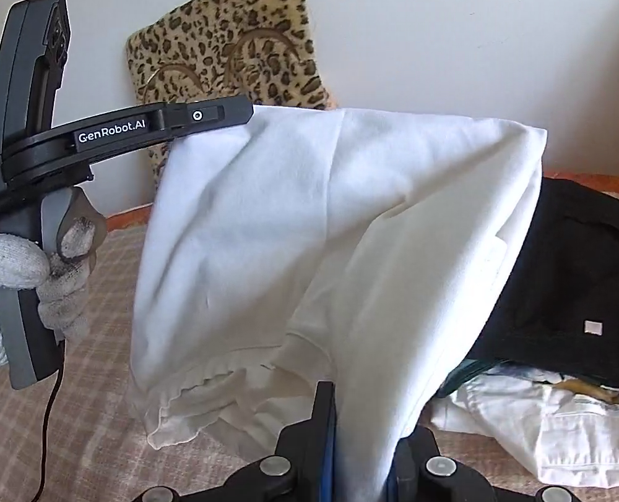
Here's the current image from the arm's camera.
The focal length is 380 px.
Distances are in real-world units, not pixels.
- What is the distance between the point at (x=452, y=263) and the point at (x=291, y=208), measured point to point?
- ~83 mm
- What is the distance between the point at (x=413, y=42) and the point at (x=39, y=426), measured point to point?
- ~719 mm
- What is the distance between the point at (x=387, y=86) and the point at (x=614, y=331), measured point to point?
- ~497 mm
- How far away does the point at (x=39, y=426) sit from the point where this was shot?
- Roughly 324 mm from the viewpoint.
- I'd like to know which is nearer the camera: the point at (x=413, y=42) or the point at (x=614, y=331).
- The point at (x=614, y=331), it seems.
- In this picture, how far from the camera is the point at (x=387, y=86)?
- It's roughly 564 mm from the lens.
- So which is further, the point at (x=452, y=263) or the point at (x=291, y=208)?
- I think the point at (x=291, y=208).
